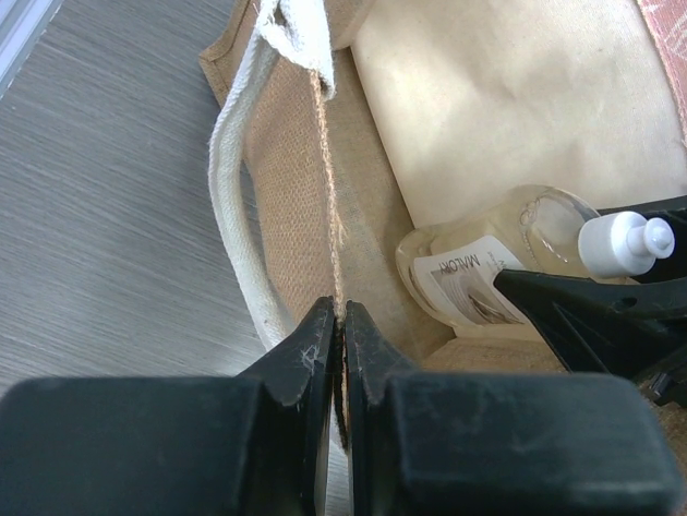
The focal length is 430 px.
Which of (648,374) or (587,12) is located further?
(587,12)

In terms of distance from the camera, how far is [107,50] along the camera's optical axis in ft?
1.100

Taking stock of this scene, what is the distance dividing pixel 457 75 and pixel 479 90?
20 mm

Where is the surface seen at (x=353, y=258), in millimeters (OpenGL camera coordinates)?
(9, 0, -362)

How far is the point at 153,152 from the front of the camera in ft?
1.103

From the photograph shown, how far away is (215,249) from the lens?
0.341m

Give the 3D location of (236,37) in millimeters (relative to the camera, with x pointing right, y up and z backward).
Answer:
(-85, 174, -337)

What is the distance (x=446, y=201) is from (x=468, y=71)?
9.9cm

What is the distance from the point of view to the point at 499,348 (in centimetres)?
31.2

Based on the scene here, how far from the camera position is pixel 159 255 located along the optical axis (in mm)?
329

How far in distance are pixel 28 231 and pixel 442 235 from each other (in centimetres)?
30.0

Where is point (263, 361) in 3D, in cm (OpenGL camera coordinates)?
(-1.7, -2.2, -9.0)

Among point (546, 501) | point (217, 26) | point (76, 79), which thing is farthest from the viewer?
point (217, 26)

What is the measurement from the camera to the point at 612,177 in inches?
10.90

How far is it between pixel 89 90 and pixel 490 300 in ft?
1.094

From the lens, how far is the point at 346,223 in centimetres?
36.5

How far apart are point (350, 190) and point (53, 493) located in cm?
35.2

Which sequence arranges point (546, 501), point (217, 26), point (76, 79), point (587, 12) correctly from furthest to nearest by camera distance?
point (217, 26)
point (76, 79)
point (587, 12)
point (546, 501)

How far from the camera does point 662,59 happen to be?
0.787 ft

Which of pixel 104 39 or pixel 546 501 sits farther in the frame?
pixel 104 39

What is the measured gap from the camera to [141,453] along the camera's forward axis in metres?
0.031

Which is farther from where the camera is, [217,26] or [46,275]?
[217,26]
